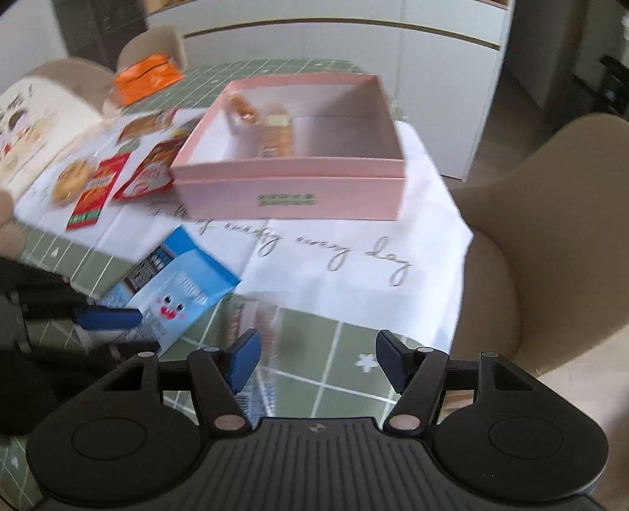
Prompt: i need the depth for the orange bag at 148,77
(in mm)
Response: 504

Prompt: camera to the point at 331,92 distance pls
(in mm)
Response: 345

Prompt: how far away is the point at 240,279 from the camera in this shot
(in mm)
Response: 236

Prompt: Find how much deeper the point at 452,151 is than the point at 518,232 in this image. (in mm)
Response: 754

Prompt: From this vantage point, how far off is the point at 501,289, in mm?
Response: 585

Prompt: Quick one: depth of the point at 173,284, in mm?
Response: 223

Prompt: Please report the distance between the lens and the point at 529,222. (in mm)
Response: 508

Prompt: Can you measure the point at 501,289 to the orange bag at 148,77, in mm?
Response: 939

